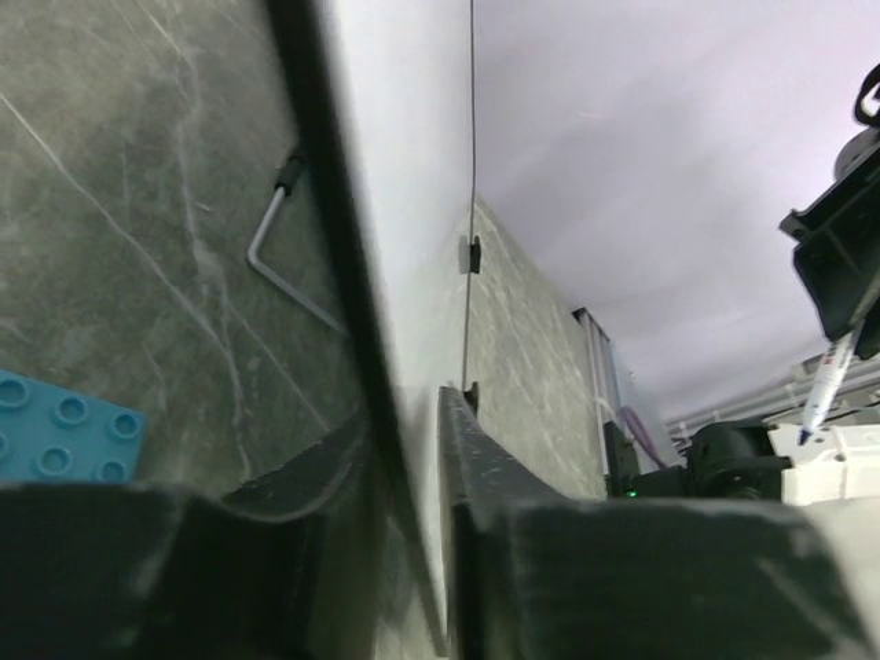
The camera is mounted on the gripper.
For alignment with the marker, the direction of travel is right.
Depth-wise, along the approach, the marker lies in front of the fingers by 67 millimetres.
